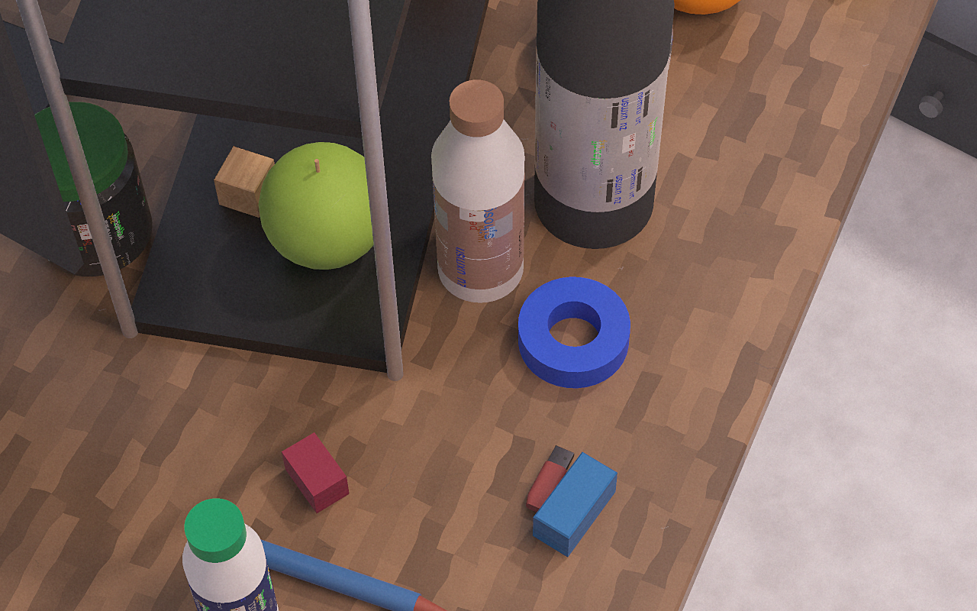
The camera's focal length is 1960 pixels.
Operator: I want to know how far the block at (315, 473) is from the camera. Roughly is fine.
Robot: about 1.12 m
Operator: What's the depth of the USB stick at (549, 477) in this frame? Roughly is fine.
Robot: about 1.13 m
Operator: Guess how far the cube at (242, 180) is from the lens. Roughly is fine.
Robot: about 1.20 m
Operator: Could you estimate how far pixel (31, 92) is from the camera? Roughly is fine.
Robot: about 1.28 m
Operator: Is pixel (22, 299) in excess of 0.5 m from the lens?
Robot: yes
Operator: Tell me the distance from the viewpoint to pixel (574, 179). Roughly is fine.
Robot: about 1.17 m
